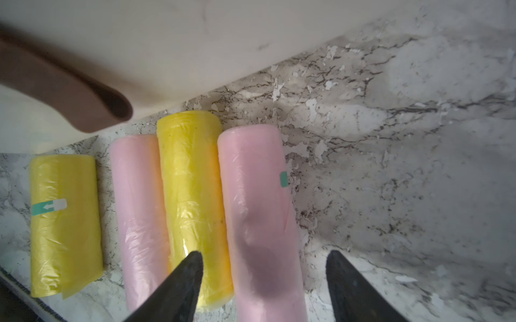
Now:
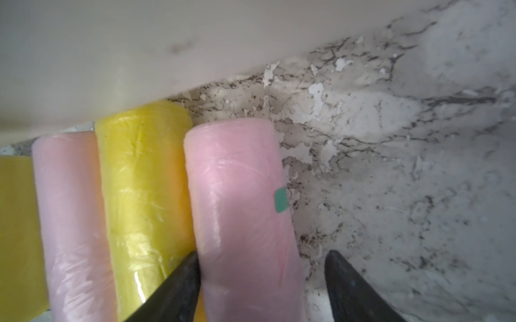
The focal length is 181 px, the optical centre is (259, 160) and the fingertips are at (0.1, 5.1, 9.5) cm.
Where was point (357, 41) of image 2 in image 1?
[340, 68]
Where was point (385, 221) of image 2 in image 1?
[363, 198]
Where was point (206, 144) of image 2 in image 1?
[233, 140]
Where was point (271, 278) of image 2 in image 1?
[277, 229]
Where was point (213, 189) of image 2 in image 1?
[238, 170]
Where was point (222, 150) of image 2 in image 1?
[245, 145]
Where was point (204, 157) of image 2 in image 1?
[231, 149]
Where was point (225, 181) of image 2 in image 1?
[246, 165]
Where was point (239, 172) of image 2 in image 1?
[256, 159]
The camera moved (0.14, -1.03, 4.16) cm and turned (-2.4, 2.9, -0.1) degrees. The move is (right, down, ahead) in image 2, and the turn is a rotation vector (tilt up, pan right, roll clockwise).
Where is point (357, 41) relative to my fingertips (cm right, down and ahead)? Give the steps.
Match in image 1: (340, 68)
Lens distortion: small
With the camera's turn undone = (340, 68) rotated by (2.4, -2.9, 0.1) degrees = (331, 60)
Disparity in x = 331 - 357 = -26 px
Pixels from centre = 331 - 259 = 72 px
Depth = (focal length * move right - pixels from centre * move ahead) / disparity = (181 * 0.14 - 72 * 4.16) / (-26) = (25.34 - 299.52) / (-26) = -274.18 / (-26) = 10.5 cm
Right of the camera: about 5.7 cm
Down from the camera: about -6.4 cm
Offset = (right, down, depth) - fingertips = (5.7, -6.4, 10.5) - (0.1, 5.1, 9.5) = (5.6, -11.5, 1.0) cm
Between the fingers? no
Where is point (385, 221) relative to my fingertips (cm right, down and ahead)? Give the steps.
Match in image 1: (363, 198)
Lens distortion: small
With the camera's turn undone = (363, 198) rotated by (2.4, -2.9, 0.1) degrees = (350, 189)
Disparity in x = 350 - 385 = -35 px
Pixels from centre = 350 - 259 = 91 px
Depth = (focal length * move right - pixels from centre * move ahead) / disparity = (181 * 0.14 - 91 * 4.16) / (-35) = (25.34 - 378.56) / (-35) = -353.22 / (-35) = 10.1 cm
Right of the camera: about 7.0 cm
Down from the camera: about 3.2 cm
Offset = (right, down, depth) - fingertips = (7.0, 3.2, 10.1) - (0.1, 5.1, 9.5) = (6.9, -1.9, 0.6) cm
Between the fingers? no
